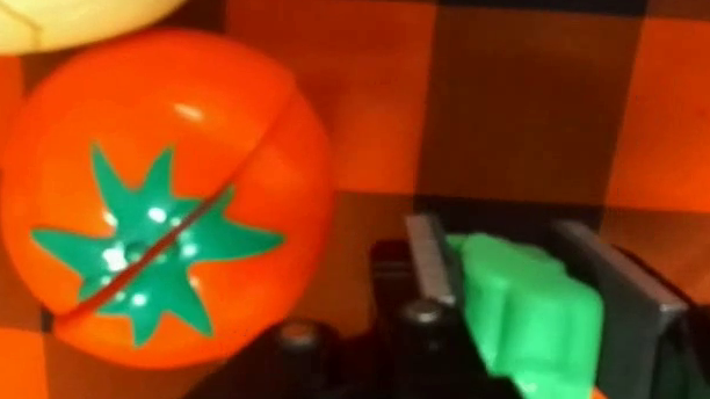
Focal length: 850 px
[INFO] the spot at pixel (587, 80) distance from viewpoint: 172 mm
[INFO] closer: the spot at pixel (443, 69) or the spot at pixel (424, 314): the spot at pixel (424, 314)
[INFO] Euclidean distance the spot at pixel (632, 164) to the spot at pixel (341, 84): 64 mm
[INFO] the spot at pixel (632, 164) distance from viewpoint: 180 mm
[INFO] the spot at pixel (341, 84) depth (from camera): 171 mm
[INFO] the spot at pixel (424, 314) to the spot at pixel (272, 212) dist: 30 mm
